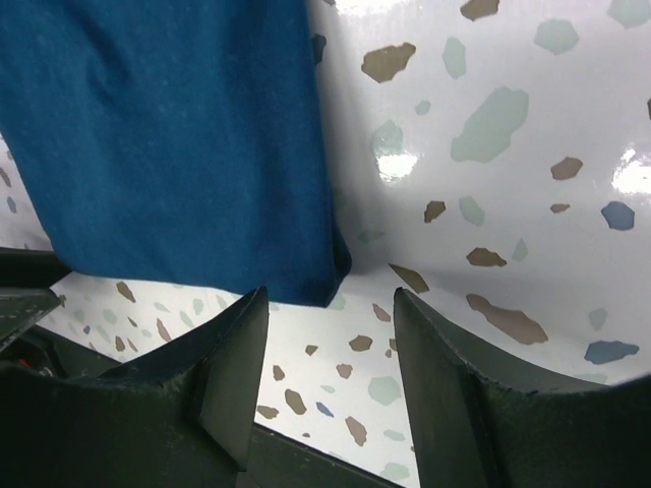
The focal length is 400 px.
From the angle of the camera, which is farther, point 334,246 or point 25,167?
point 25,167

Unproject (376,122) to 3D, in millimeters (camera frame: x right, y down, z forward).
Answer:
(15, -46, 143)

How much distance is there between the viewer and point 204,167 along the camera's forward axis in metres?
0.176

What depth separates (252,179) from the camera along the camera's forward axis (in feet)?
0.536

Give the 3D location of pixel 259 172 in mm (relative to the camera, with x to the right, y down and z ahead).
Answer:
(-30, -31, 160)

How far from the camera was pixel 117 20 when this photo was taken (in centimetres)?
16.6

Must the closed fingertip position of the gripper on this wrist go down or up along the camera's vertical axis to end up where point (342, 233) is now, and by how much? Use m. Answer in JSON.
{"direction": "up", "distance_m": 0.025}

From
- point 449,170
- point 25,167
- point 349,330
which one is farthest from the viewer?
point 25,167

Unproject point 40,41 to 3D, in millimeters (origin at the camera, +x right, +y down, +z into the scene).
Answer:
(-153, -109, 206)

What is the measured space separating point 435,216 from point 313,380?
0.123m

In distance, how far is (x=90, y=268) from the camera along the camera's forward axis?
10.09 inches

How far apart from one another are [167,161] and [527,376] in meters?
0.171

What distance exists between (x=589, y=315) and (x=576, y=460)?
107 millimetres

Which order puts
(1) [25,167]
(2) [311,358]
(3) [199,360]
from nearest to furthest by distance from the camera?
(3) [199,360]
(2) [311,358]
(1) [25,167]

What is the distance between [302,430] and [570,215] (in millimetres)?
197

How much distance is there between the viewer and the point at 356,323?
0.188 m

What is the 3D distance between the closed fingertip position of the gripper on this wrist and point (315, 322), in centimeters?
5.5

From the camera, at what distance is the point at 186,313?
257 mm

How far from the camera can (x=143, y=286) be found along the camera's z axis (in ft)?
0.884

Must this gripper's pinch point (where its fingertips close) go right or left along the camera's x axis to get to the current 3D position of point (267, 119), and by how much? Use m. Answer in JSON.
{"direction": "left", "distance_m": 0.024}

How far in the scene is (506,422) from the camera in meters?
0.054

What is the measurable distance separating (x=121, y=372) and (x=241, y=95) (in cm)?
11.3

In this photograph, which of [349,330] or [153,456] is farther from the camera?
[349,330]

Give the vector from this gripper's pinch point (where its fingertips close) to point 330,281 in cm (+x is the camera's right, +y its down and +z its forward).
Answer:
(0.0, -0.5, 1.4)

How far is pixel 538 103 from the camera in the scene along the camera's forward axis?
0.381 ft

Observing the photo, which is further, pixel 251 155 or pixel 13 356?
pixel 13 356

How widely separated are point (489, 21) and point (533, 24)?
0.039 ft
